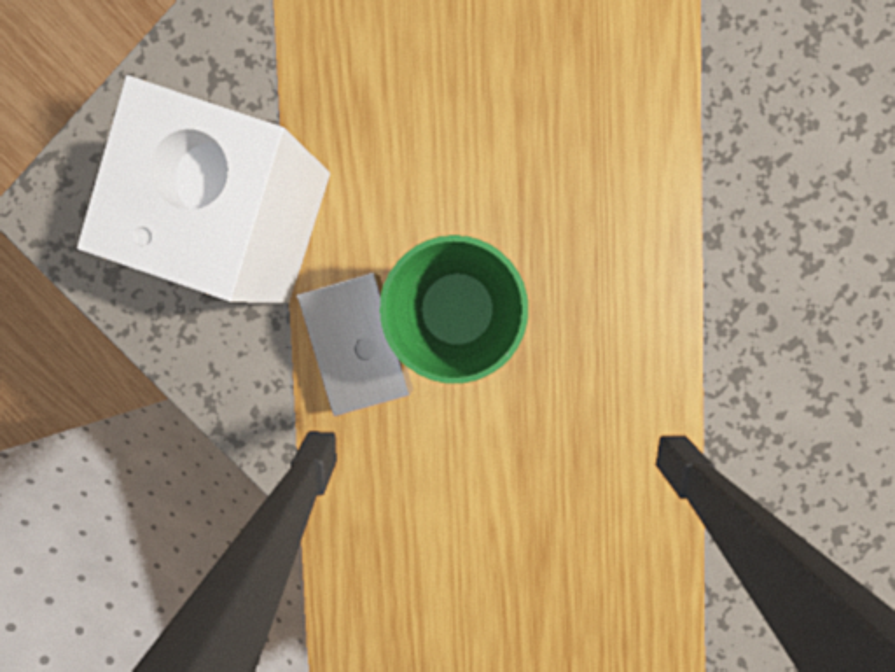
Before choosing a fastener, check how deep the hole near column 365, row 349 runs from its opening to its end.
Approximately 0.5 cm
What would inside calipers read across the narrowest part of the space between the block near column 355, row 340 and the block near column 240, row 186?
Approximately 1.1 cm
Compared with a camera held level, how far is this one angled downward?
Approximately 86°
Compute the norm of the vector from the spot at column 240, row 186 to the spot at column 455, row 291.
Approximately 13.2 cm
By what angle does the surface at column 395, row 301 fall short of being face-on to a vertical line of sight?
Approximately 82°
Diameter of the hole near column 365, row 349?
Approximately 1.3 cm
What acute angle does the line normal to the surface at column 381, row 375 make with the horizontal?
Approximately 90°
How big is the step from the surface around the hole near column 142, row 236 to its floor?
Approximately 0.4 cm
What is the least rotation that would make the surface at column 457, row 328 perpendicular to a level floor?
Approximately 90°
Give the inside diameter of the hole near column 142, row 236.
Approximately 0.9 cm
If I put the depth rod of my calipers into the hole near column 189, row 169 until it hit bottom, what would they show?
Approximately 2.1 cm
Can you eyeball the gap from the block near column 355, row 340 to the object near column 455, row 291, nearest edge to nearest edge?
Approximately 1.3 cm
